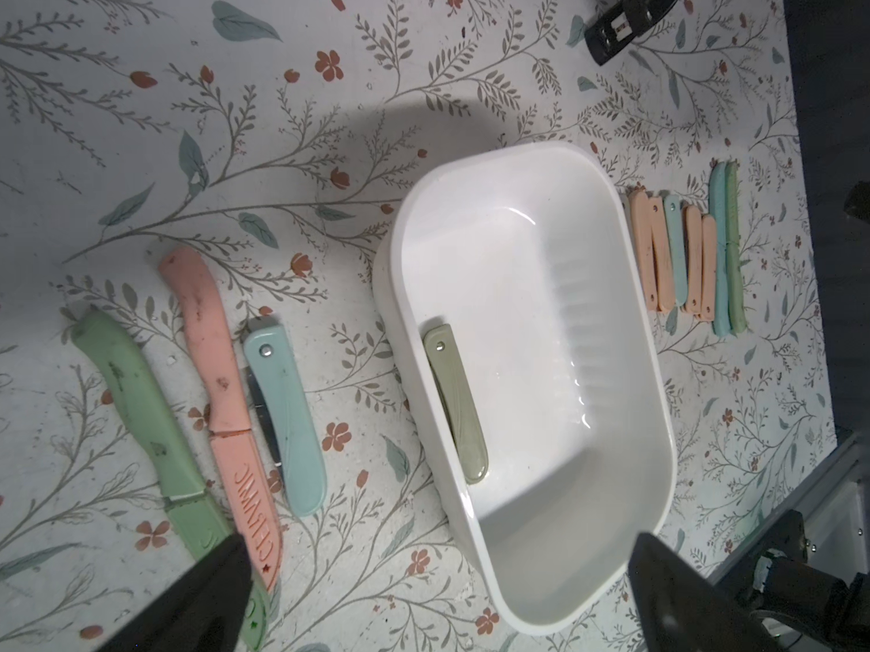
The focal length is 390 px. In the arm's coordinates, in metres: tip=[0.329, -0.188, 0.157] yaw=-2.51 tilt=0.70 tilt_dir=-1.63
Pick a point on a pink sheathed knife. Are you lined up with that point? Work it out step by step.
Pink sheathed knife: pixel (182, 267)
Spot straight below the gripper: (321, 440)
Offset right in the picture ≈ -0.066 m
Offset up in the picture ≈ 0.084 m
Picture right, in the arm's axes = (cos(yaw), sin(yaw)) = (cos(-2.51), sin(-2.51)) = (-0.807, -0.590)
Picture up, in the arm's axes = (-sin(yaw), cos(yaw)) = (0.590, -0.807)
Move = offset right × picture right + offset up × picture up = -0.066 × (-0.807, -0.590) + 0.084 × (0.590, -0.807) = (0.103, -0.029) m
New position = tip + move = (0.329, -0.188) + (0.103, -0.029) = (0.432, -0.217) m
Distance to move = √(0.103² + (-0.029)²) = 0.107 m
Lined up (within 0.02 m)? 0.107 ≥ 0.02, so no
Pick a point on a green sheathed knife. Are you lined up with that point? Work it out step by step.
Green sheathed knife: pixel (98, 335)
Spot straight below the gripper: (321, 440)
Offset right in the picture ≈ -0.096 m
Offset up in the picture ≈ 0.054 m
Picture right, in the arm's axes = (cos(yaw), sin(yaw)) = (cos(-2.51), sin(-2.51)) = (-0.807, -0.590)
Picture up, in the arm's axes = (-sin(yaw), cos(yaw)) = (0.590, -0.807)
Move = offset right × picture right + offset up × picture up = -0.096 × (-0.807, -0.590) + 0.054 × (0.590, -0.807) = (0.109, 0.013) m
New position = tip + move = (0.329, -0.188) + (0.109, 0.013) = (0.438, -0.175) m
Distance to move = √(0.109² + 0.013²) = 0.110 m
Lined up (within 0.02 m)? 0.110 ≥ 0.02, so no
